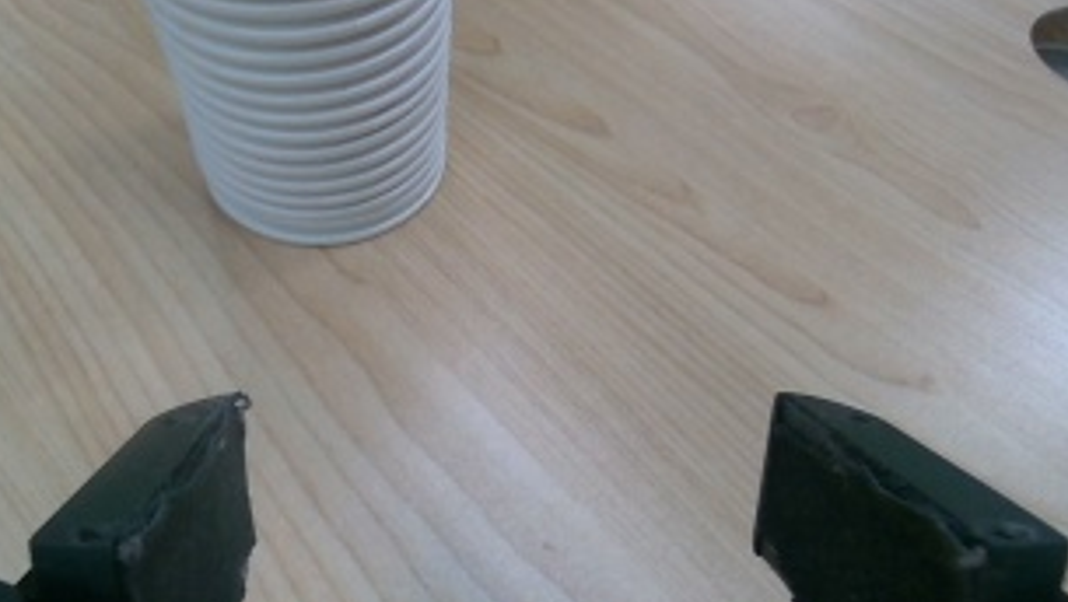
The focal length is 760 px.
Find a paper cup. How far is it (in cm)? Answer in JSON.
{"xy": [306, 61], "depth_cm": 16.3}
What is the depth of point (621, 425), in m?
0.190
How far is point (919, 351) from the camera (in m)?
0.201
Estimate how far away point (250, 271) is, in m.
0.210
